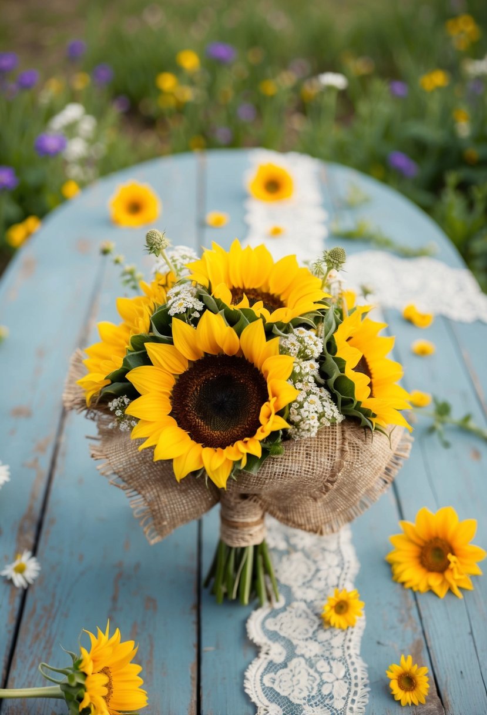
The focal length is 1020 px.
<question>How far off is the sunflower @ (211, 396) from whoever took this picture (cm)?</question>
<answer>86.4 centimetres.</answer>
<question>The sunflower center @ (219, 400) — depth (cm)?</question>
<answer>86.0 centimetres.</answer>
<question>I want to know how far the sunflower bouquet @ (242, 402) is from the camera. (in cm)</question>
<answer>85.9 centimetres.</answer>
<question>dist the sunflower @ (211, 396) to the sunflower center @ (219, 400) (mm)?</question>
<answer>9 millimetres.</answer>
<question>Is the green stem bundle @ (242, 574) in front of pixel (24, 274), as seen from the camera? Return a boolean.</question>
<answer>True</answer>
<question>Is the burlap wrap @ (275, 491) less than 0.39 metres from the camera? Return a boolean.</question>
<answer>False</answer>
